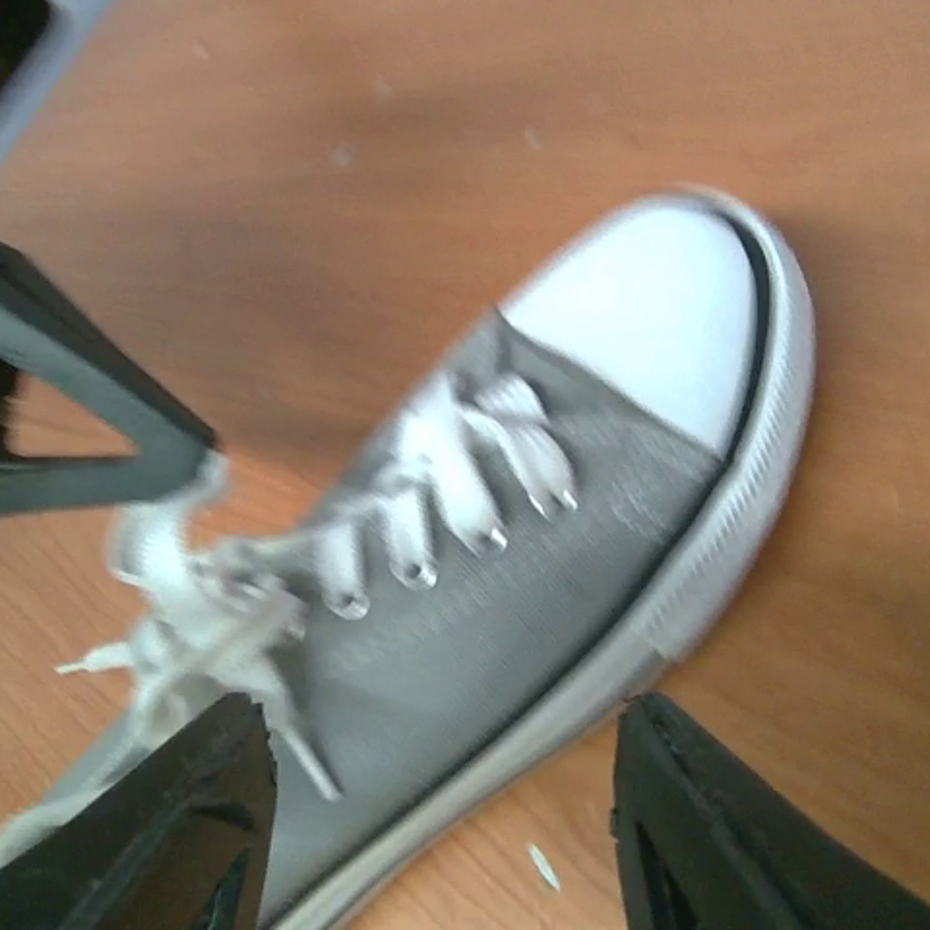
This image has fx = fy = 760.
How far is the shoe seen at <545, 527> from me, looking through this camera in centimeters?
15.9 centimetres
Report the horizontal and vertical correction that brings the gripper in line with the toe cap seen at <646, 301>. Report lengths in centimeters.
Right by 4.4 centimetres / up by 3.2 centimetres
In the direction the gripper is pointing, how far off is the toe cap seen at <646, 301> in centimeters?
9.6 centimetres
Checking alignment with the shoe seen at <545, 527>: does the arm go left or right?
Right
